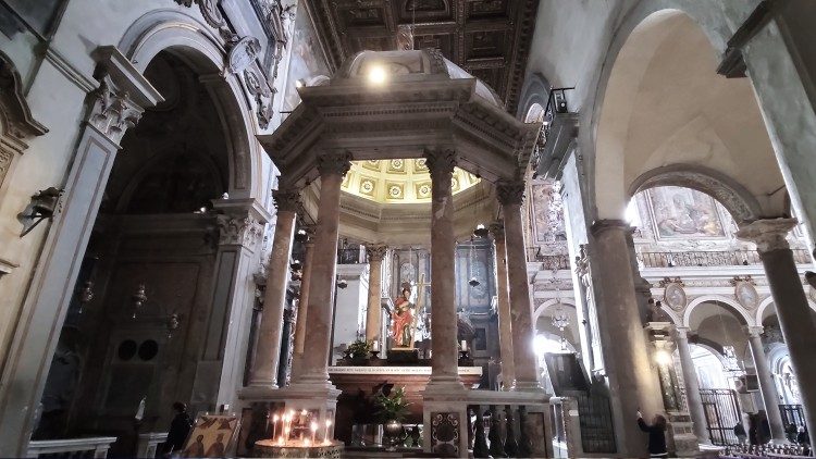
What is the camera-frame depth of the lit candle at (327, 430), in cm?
620.3
